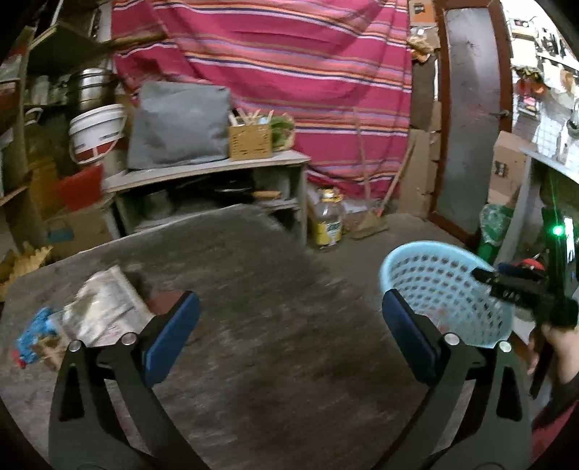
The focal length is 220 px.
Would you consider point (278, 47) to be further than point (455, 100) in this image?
No

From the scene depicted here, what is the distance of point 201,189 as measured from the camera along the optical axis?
0.877 metres

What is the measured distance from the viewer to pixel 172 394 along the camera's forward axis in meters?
0.151

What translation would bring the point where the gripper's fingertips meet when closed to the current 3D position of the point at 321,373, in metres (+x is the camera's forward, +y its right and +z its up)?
(0.052, 0.031, -0.103)

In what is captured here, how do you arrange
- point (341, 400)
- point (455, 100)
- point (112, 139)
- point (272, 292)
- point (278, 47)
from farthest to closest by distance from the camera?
point (455, 100), point (278, 47), point (112, 139), point (272, 292), point (341, 400)

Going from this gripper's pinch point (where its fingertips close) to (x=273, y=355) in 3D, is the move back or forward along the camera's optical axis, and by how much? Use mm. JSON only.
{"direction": "forward", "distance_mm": 72}

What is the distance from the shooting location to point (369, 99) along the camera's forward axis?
1.184 m

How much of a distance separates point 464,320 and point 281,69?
1252 millimetres

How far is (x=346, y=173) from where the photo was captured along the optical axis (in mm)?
1348

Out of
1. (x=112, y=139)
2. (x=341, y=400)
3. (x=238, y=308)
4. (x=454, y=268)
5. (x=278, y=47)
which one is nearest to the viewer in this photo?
(x=341, y=400)

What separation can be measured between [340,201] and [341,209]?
98mm

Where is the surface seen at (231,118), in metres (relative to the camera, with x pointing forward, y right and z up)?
(0.755, -0.222, 0.426)

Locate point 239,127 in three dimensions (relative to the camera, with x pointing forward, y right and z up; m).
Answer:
(0.724, -0.177, 0.367)

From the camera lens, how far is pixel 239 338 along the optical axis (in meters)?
0.221

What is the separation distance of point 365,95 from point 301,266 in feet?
4.324

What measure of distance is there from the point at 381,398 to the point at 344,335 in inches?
3.34

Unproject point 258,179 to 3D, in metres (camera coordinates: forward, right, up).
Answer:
(0.949, -0.134, 0.225)

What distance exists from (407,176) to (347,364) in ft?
5.539

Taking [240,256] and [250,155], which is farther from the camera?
[250,155]

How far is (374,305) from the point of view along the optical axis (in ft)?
0.834

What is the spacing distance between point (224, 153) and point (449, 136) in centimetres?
148.2

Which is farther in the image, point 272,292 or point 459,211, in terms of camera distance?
point 459,211

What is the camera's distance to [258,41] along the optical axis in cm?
82.0

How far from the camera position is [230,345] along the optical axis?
0.212 meters

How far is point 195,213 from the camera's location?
860 mm

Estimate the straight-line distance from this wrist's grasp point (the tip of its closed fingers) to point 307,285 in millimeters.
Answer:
166

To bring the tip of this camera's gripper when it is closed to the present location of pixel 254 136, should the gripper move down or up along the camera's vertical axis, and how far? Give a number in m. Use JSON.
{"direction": "up", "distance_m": 0.376}
